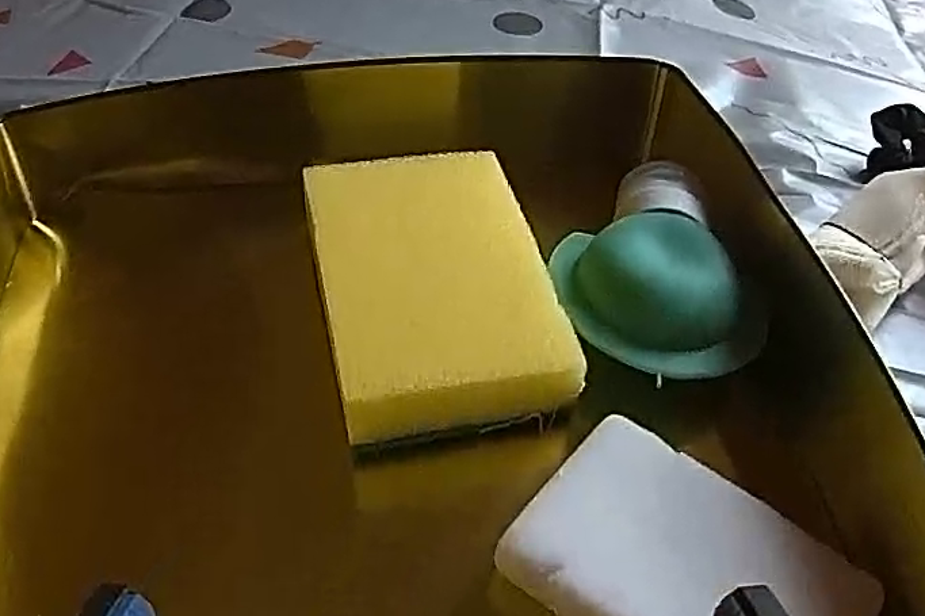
From the camera's view, which side of the yellow rectangular sponge faces away from the white foam block at 634,543, right or left, so a sideways reach there won't hit the white foam block at 634,543?
A) left B) right
A) left
If a robot misplaced the white foam block at 634,543 onto the yellow rectangular sponge's location, which direction in the image fixes it, left or right?
A) left B) right
B) right
A horizontal line sweeps down the photo from the top edge. Which of the yellow rectangular sponge or the white foam block at 634,543 does it touch first?
A) the white foam block B) the yellow rectangular sponge
B) the yellow rectangular sponge
